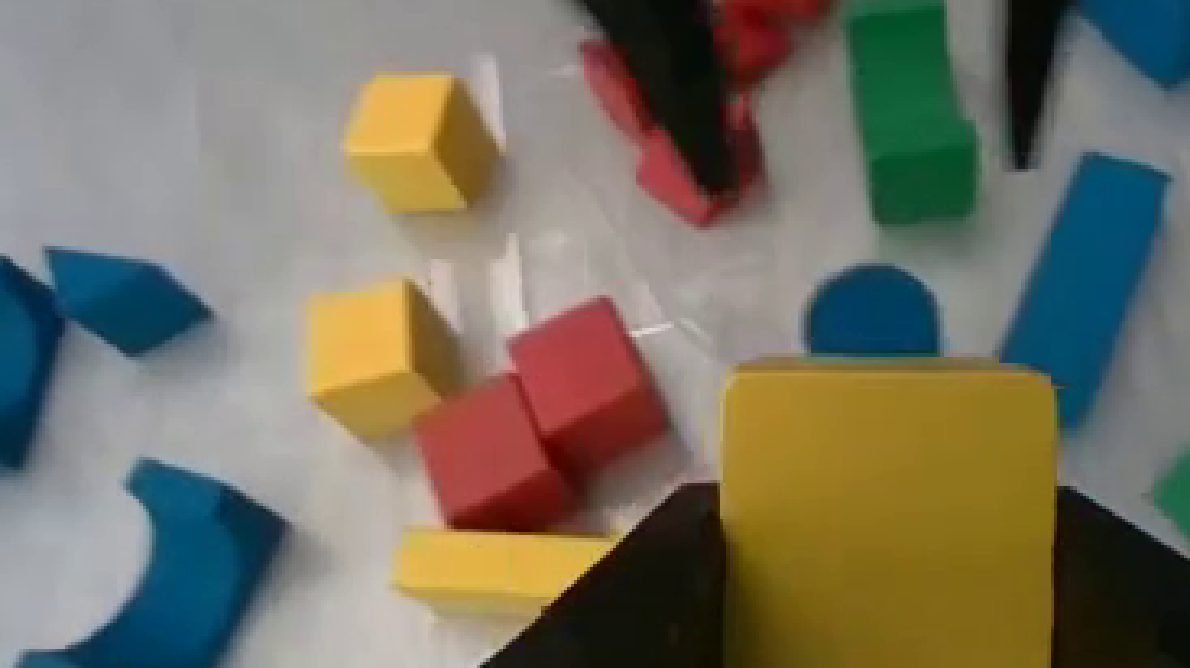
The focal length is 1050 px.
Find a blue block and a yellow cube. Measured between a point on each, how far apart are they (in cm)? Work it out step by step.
Blue block: at (1068, 319), depth: about 26.5 cm
Yellow cube: at (886, 494), depth: about 9.5 cm
Offset in the image plane: about 7.2 cm
Depth offset = 26.5 - 9.5 = 17.0 cm
Straight-line distance = sqrt(offset in the image plane^2 + depth offset^2) = sqrt(7.2^2 + 17.0^2) = 18.5 cm
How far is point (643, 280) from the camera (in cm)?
30.9
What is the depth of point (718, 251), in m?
0.310
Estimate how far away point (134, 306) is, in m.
0.311
